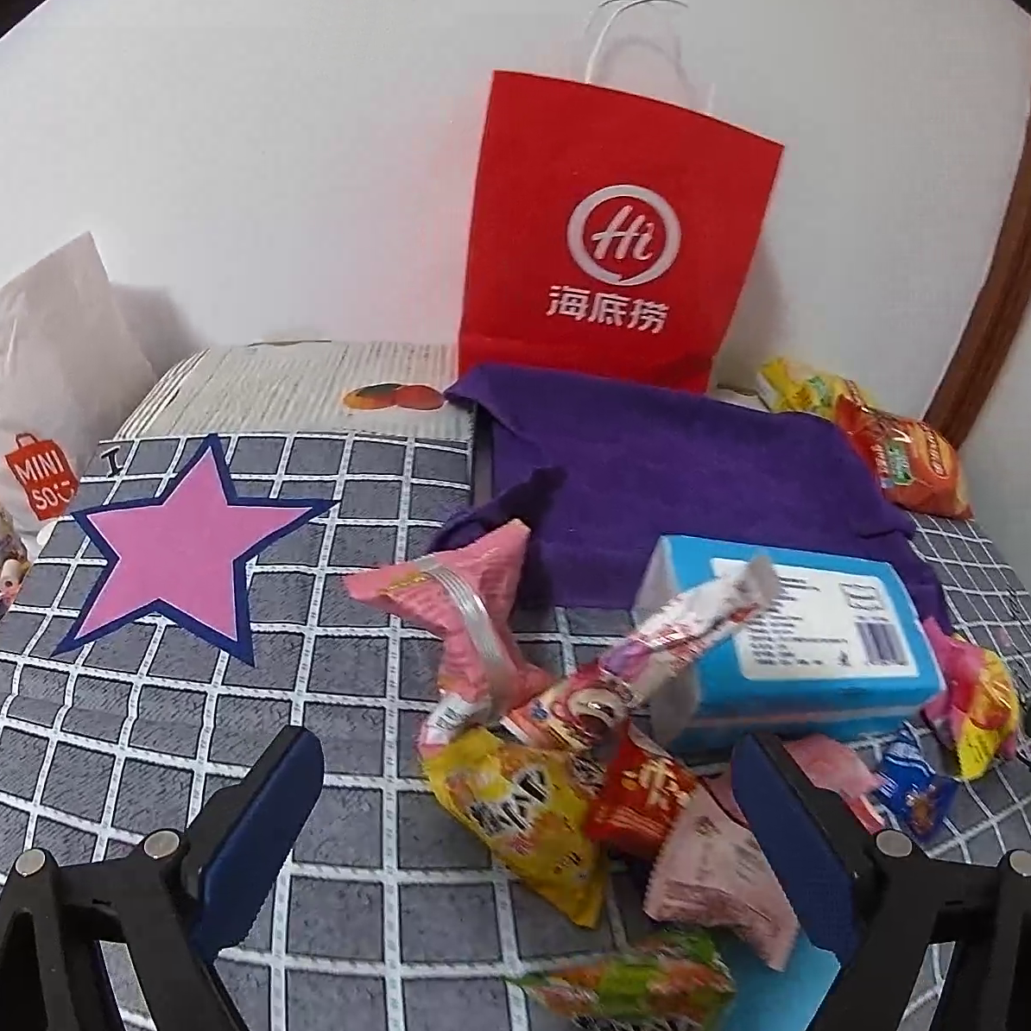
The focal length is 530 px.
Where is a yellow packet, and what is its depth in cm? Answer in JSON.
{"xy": [519, 798], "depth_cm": 16.0}
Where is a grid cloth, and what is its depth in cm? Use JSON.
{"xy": [370, 989], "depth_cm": 14.1}
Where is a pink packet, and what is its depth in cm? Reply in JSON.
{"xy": [457, 595], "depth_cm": 19.7}
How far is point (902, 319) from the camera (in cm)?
50.0
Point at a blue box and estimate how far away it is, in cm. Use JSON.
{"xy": [840, 661], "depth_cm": 21.0}
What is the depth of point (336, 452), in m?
0.334
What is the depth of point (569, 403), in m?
0.393
